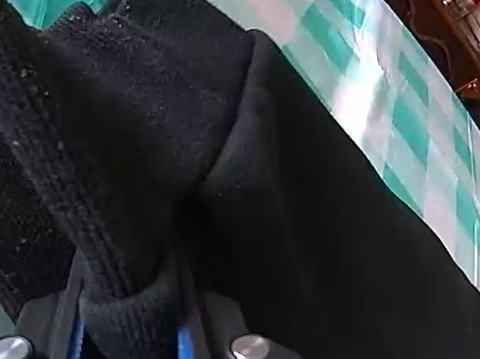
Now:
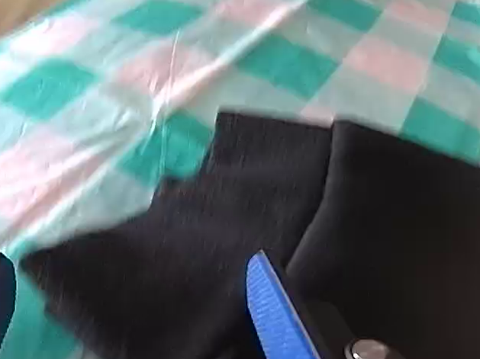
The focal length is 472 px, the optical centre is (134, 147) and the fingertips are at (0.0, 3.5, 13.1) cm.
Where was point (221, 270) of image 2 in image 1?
[145, 146]
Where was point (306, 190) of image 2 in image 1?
[226, 88]
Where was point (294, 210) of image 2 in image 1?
[218, 106]
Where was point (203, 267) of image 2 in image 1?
[127, 133]
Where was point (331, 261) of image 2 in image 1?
[254, 177]
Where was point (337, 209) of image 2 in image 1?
[257, 122]
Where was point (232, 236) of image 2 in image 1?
[155, 108]
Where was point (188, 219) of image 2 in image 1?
[103, 67]
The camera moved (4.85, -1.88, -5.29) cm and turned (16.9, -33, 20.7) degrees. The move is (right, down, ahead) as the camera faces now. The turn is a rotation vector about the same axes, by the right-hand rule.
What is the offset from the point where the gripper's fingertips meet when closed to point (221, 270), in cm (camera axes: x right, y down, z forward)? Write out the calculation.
In image 1: (145, 146)
Lens distortion: small
With the camera's turn undone = (145, 146) rotated by (-16.9, 33, -20.7) degrees = (489, 241)
Parallax in x = 489 - 221 = 268 px
Pixels from centre = 489 - 134 = 355 px
Depth = (focal length * move right - pixels from centre * move ahead) / parallax = (472 * 4.85 - 355 * (-5.29)) / 268 = (2289.2 - (-1877.95)) / 268 = 4167.15 / 268 = 15.5 cm
Right of the camera: about 3.0 cm
Down from the camera: about 4.2 cm
Offset = (right, down, depth) - fingertips = (3.0, 4.2, 15.5) - (0.0, 3.5, 13.1) = (3.0, 0.7, 2.4) cm
Would closing now pinch that exact spot? no
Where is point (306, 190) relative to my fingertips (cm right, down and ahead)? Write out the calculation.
In image 1: (226, 88)
Lens distortion: small
With the camera's turn undone = (226, 88) rotated by (-16.9, 33, -20.7) degrees = (570, 133)
Parallax in x = 570 - 306 = 264 px
Pixels from centre = 570 - 134 = 436 px
Depth = (focal length * move right - pixels from centre * move ahead) / parallax = (472 * 4.85 - 436 * (-5.29)) / 264 = (2289.2 - (-2306.44)) / 264 = 4595.64 / 264 = 17.4 cm
Right of the camera: about 6.7 cm
Down from the camera: about 1.7 cm
Offset = (right, down, depth) - fingertips = (6.7, 1.7, 17.4) - (0.0, 3.5, 13.1) = (6.7, -1.8, 4.3) cm
Would closing now pinch that exact spot? no
